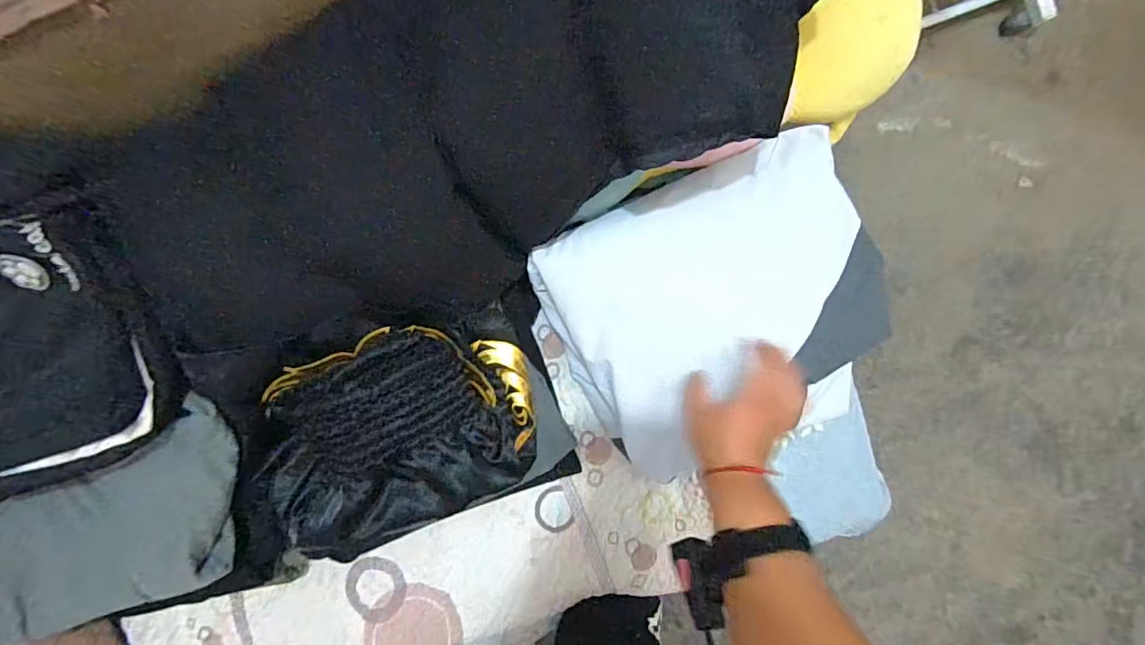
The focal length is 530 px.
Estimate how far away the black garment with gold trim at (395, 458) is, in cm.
56.8
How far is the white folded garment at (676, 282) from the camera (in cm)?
58.2
